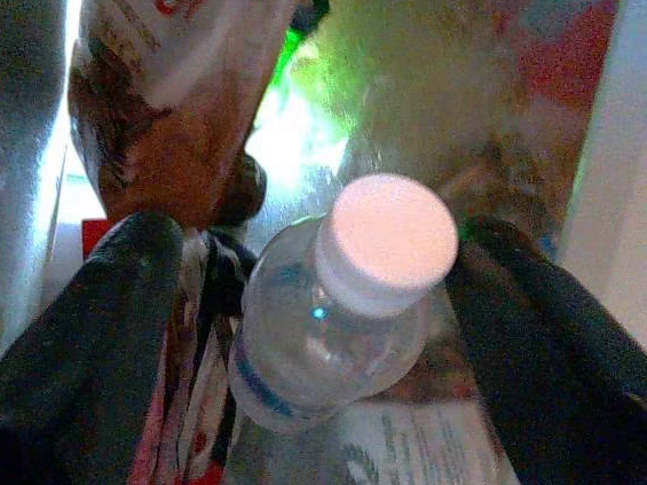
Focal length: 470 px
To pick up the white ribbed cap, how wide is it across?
Around 0.9 in
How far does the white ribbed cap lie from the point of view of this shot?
Around 3.4 in
